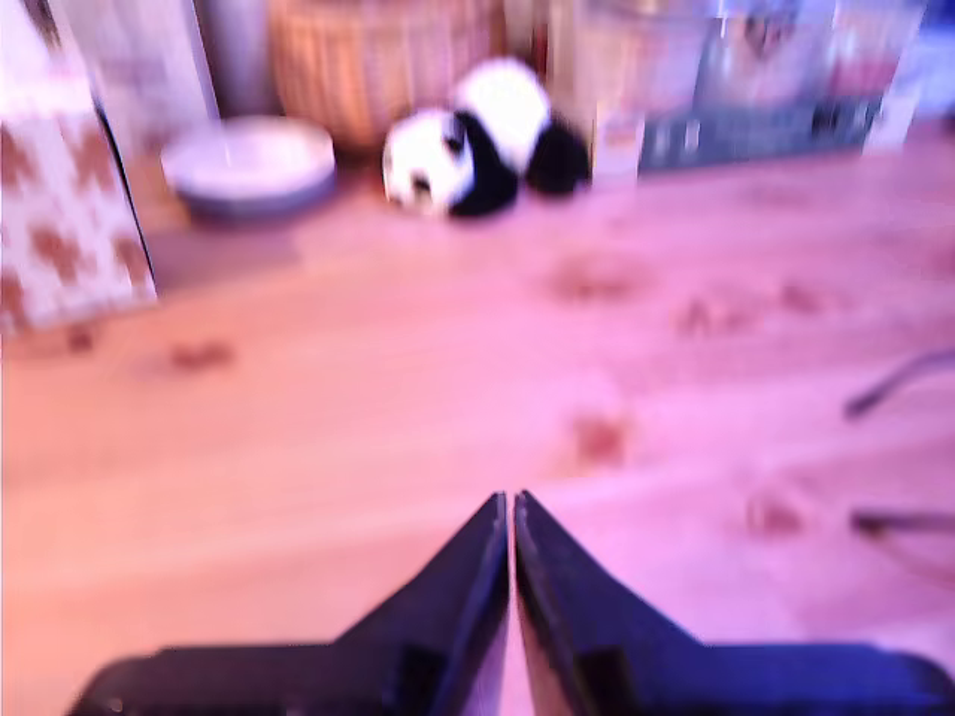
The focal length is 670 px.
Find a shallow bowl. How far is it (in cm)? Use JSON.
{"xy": [246, 161], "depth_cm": 51.9}
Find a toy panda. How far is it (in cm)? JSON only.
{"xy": [470, 140], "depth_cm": 49.3}
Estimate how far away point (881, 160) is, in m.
0.591
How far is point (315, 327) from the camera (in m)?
0.391
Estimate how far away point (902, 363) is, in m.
0.373
